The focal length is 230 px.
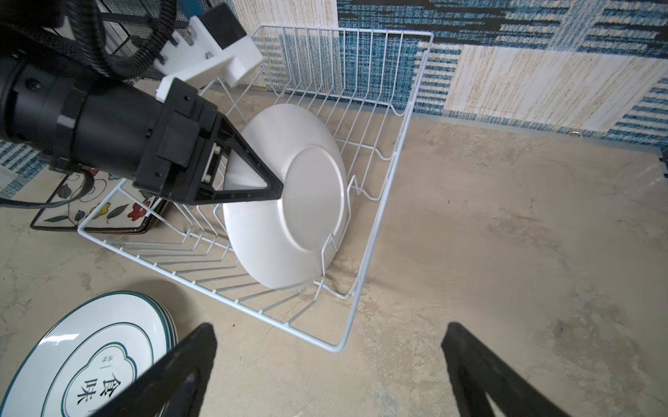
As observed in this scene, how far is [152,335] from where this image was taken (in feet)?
1.012

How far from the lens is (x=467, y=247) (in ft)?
1.081

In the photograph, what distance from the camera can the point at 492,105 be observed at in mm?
433

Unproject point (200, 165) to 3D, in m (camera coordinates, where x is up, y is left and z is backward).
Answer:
(0.027, 0.091, -0.164)

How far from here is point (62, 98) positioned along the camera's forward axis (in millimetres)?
126

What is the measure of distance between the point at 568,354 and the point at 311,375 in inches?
11.42

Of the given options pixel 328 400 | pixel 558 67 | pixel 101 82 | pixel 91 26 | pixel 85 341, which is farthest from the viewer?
pixel 558 67

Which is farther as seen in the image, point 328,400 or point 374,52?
point 374,52

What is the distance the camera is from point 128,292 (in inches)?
12.75

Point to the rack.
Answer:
(339, 347)

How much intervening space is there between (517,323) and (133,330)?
0.493 m

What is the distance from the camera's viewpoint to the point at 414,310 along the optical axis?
0.984 feet

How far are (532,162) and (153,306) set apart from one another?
0.600 metres

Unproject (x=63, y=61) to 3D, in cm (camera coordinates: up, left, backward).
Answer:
(7.5, 14.8, -13.0)

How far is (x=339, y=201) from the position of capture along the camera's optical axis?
305 millimetres

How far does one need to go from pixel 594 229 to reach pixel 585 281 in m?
0.077

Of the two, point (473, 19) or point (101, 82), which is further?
point (473, 19)

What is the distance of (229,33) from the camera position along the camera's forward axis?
0.190m

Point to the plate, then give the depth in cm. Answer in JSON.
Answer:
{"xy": [289, 224], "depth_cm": 23.5}
